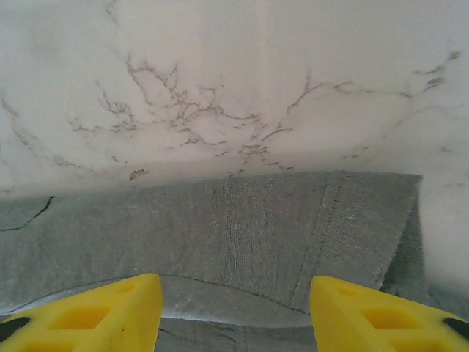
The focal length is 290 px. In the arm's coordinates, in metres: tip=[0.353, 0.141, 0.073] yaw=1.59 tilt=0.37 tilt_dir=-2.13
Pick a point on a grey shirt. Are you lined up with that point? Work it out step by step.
Grey shirt: pixel (242, 235)
Going straight down, the gripper lands at: (266, 233)
Offset right in the picture ~ -0.012 m
Offset up in the picture ~ -0.003 m
Picture right, in the arm's axes = (cos(yaw), sin(yaw)) = (cos(1.59), sin(1.59)) = (-0.019, 1.000)
Picture up, in the arm's axes = (-sin(yaw), cos(yaw)) = (-1.000, -0.019)
Move = offset right * picture right + offset up * picture up = -0.012 * (-0.019, 1.000) + (-0.003) * (-1.000, -0.019) = (0.003, -0.012) m
Target = tip + move = (0.353, 0.141) + (0.003, -0.012) = (0.356, 0.129) m
Length of the move = sqrt(0.003**2 + (-0.012)**2) = 0.012 m
Lined up (within 0.02 m)? 0.012 < 0.02, so yes
